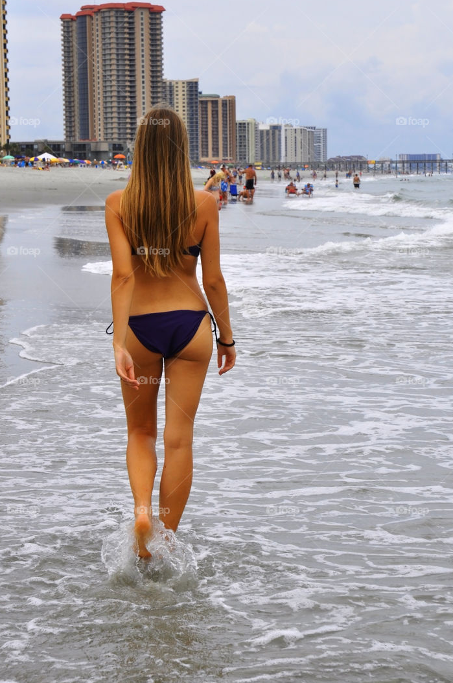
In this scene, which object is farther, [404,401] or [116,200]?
[404,401]

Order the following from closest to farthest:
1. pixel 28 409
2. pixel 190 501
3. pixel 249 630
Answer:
pixel 249 630
pixel 190 501
pixel 28 409

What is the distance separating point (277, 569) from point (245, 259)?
13.8 metres

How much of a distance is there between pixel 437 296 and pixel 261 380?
224 inches

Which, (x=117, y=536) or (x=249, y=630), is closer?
(x=249, y=630)

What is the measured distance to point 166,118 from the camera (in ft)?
11.3

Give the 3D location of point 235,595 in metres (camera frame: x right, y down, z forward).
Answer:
(0.04, 1.01, 3.49)

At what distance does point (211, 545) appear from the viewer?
13.1ft

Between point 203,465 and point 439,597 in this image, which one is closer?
point 439,597

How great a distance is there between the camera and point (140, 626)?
3185mm

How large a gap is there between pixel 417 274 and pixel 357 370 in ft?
26.2

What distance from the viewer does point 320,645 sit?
3.09m

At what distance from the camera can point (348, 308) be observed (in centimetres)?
1100

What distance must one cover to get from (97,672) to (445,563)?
1.64 m

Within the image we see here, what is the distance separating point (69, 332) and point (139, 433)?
5732 mm

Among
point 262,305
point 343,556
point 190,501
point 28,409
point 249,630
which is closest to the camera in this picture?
point 249,630

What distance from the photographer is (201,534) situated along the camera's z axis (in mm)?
4137

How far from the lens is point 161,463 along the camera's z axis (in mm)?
5202

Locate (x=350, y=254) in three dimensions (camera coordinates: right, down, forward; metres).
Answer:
(2.66, -1.86, 18.87)

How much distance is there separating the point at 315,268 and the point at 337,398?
973 centimetres

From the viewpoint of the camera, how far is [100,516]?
4321mm

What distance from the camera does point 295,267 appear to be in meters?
16.1

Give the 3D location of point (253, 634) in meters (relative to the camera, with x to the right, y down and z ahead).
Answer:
(0.10, 1.06, 3.17)
